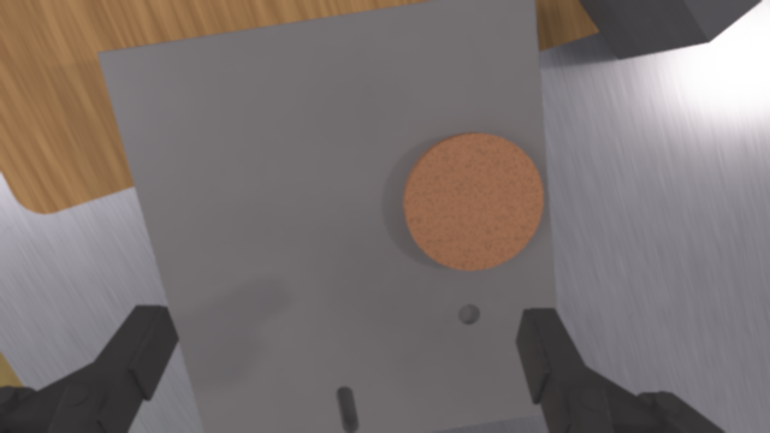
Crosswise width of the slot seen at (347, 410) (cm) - 0.7 cm
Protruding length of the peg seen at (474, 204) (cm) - 0.8 cm
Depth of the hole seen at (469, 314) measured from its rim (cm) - 0.3 cm
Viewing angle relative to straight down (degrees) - 13°
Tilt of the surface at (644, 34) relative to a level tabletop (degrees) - 90°
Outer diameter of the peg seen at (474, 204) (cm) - 5.3 cm
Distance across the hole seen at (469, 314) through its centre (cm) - 0.9 cm
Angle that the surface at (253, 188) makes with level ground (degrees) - 0°
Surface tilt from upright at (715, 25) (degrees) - 90°
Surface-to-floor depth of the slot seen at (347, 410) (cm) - 0.7 cm
